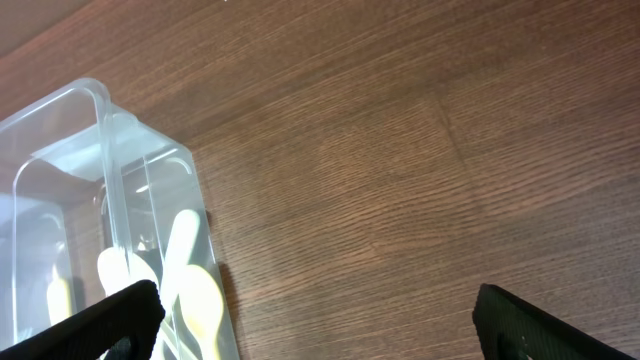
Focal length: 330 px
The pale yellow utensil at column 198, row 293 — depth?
236 mm.
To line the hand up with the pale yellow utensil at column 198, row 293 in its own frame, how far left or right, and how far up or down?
Left by 87 mm, then down by 103 mm.
